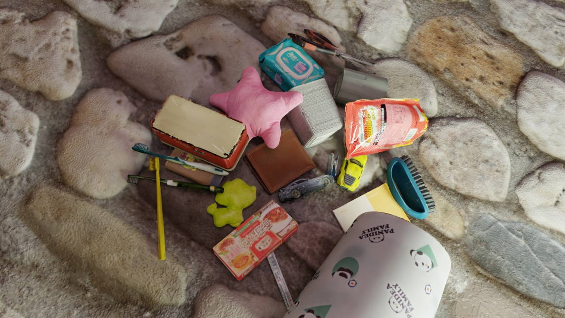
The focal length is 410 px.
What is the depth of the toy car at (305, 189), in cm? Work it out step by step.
Opposite edges: (278, 197), (331, 175)
Real size parallel to the image plane ~ 11.7 cm
Apparent size = sqrt((331 - 278)**2 + (197 - 175)**2) = 57 px
Depth = focal length * real size / apparent size = 410 * 11.7 / 57 = 84.2 cm
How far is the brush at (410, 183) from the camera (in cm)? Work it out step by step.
Opposite edges: (392, 158), (424, 218)
Real size parallel to the image plane ~ 14.7 cm
Apparent size = sqrt((424 - 392)**2 + (218 - 158)**2) = 68 px
Depth = focal length * real size / apparent size = 410 * 14.7 / 68 = 88.6 cm
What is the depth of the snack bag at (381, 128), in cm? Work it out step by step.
Opposite edges: (344, 138), (428, 120)
Real size parallel to the image plane ~ 18.6 cm
Apparent size = sqrt((428 - 344)**2 + (138 - 120)**2) = 86 px
Depth = focal length * real size / apparent size = 410 * 18.6 / 86 = 88.7 cm
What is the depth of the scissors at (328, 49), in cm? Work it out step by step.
Opposite edges: (287, 33), (374, 64)
Real size parallel to the image plane ~ 21.1 cm
Apparent size = sqrt((374 - 287)**2 + (64 - 33)**2) = 92 px
Depth = focal length * real size / apparent size = 410 * 21.1 / 92 = 94.0 cm
